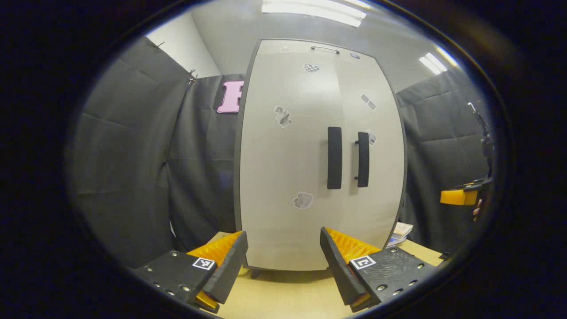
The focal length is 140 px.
1. Work out how far the tall grey shoe cabinet at <310, 177> is from the spot at pixel <323, 165>.
That's roughly 0.046 metres.
2. Depth estimate for the spot at pixel <279, 132>, please.
About 0.334 metres.
3. distance camera the tall grey shoe cabinet at <310, 177>
0.319 metres from the camera.
4. How far away does the spot at pixel <323, 165> sit from the point where this was shot?
Somewhere near 0.321 metres.
5. So how far away from us is the spot at pixel <277, 81> in this picture?
Approximately 0.353 metres.
